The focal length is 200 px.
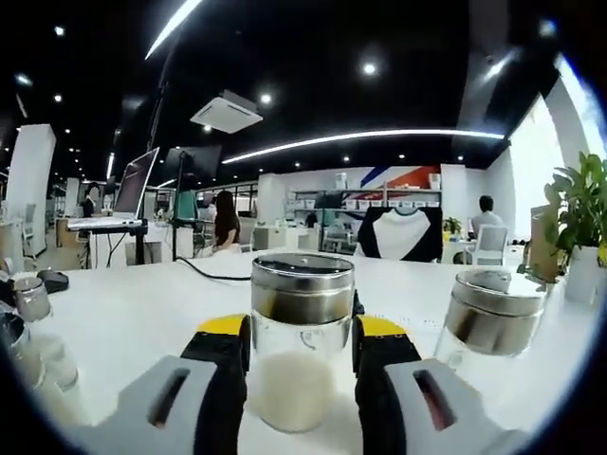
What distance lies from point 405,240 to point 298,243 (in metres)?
2.904

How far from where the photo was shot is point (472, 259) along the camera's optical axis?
157.7cm

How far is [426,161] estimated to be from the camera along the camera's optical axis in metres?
4.114

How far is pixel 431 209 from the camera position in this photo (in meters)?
0.816

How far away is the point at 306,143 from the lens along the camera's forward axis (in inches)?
153.11

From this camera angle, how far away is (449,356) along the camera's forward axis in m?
0.057

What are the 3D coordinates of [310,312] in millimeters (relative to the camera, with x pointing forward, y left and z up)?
(84, -4, -38)

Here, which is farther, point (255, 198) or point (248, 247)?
point (255, 198)

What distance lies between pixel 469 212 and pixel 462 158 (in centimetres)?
133.2

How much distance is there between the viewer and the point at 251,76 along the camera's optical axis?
2.205m

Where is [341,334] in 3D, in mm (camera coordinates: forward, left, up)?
(92, -21, -55)

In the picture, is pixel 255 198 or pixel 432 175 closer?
pixel 432 175

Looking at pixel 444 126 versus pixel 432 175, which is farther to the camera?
pixel 432 175

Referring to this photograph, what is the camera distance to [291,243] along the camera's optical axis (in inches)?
134.60

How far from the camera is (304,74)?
7.279 ft

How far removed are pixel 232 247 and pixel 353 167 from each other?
4274mm

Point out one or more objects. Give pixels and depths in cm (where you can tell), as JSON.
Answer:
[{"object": "seasoning bottle", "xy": [302, 341], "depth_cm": 8.3}, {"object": "white table", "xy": [133, 318]}]

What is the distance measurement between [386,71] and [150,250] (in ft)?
11.494
